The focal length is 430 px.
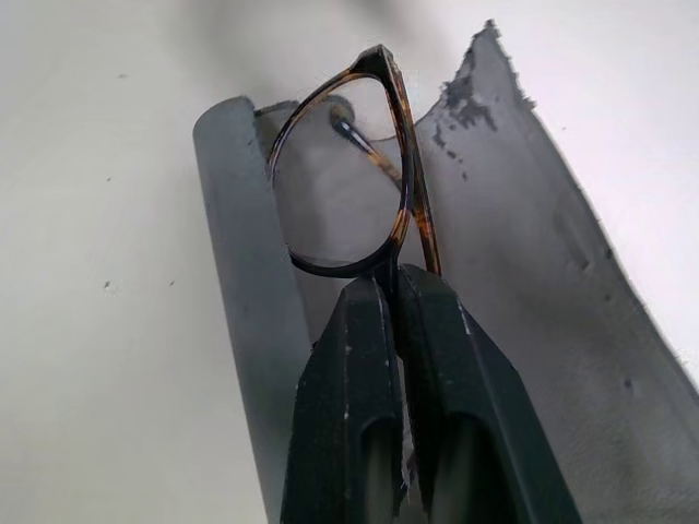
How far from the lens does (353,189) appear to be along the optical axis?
0.498 feet

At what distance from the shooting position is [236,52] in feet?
0.616

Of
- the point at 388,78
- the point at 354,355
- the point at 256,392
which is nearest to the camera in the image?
the point at 354,355

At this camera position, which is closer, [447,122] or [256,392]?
[256,392]

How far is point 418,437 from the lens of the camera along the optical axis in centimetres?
6.5

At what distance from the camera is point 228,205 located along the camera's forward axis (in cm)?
11.6

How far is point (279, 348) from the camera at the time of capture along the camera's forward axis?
0.316 feet

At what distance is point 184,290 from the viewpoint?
5.41 inches

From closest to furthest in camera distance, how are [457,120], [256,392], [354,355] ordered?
[354,355]
[256,392]
[457,120]

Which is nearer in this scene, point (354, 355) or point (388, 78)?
point (354, 355)

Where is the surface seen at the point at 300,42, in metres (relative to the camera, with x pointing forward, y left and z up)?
(0.196, 0.020, 0.101)

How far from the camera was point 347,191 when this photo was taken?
0.151m

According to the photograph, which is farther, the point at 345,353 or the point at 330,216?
the point at 330,216

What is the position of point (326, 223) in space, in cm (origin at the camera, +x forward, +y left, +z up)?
(14.6, 0.6, 1.3)

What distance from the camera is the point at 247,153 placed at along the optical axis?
0.392ft

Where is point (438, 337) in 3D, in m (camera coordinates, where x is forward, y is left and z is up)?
(0.067, -0.014, -0.012)

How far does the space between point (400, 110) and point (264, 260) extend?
5.5 cm

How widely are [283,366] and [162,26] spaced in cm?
17.3

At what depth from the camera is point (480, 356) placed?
65 mm

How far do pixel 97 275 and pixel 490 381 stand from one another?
128mm

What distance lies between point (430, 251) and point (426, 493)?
7.3 cm
